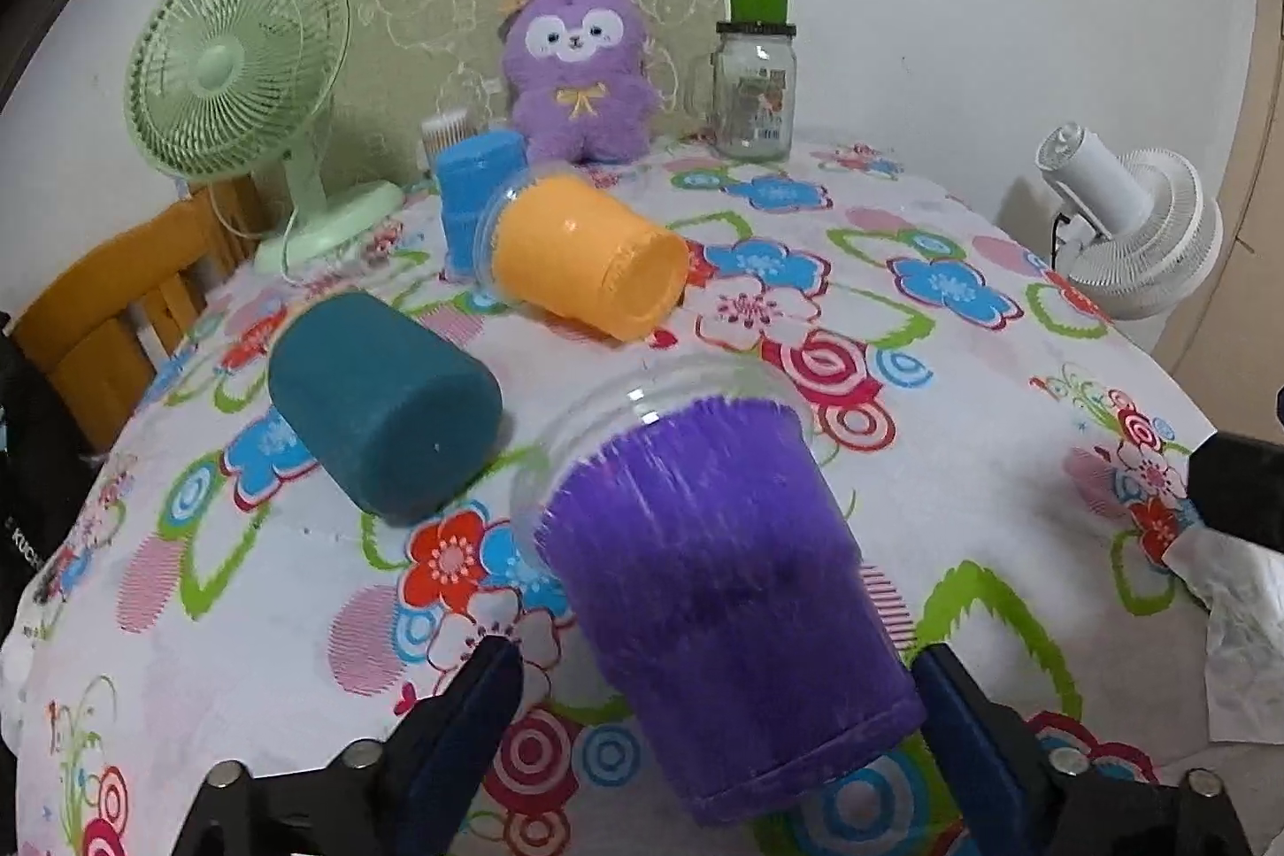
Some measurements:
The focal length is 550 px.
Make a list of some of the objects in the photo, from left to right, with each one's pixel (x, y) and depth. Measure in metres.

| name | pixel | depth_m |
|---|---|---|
| blue cup | [470, 173] | 0.233 |
| orange cup | [554, 242] | 0.206 |
| glass jar | [755, 65] | 0.367 |

